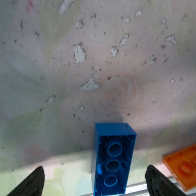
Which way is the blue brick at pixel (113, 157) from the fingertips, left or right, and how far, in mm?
17mm right or so.

